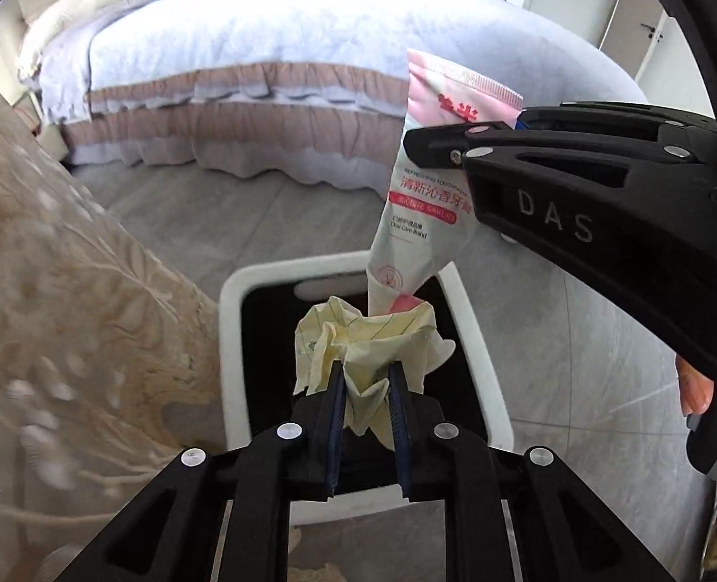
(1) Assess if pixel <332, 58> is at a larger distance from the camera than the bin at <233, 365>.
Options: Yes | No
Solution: Yes
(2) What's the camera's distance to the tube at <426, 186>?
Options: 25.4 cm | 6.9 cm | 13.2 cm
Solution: 13.2 cm
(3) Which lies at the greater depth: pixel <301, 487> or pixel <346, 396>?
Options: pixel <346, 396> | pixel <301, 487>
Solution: pixel <346, 396>
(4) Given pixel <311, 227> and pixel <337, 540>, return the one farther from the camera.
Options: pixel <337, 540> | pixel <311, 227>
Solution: pixel <311, 227>
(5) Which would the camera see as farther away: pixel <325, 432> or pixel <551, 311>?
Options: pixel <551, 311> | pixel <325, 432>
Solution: pixel <551, 311>
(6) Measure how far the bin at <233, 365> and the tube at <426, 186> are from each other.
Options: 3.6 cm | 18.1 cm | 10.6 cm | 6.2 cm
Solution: 18.1 cm
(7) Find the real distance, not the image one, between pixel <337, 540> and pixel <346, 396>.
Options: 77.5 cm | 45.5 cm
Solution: 45.5 cm
